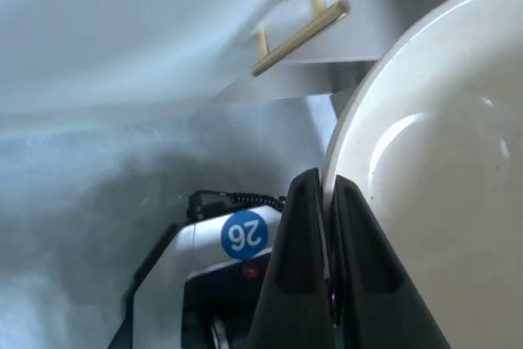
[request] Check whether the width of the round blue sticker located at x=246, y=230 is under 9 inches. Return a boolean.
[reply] True
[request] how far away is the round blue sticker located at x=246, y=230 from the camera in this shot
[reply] Roughly 28.0 inches.
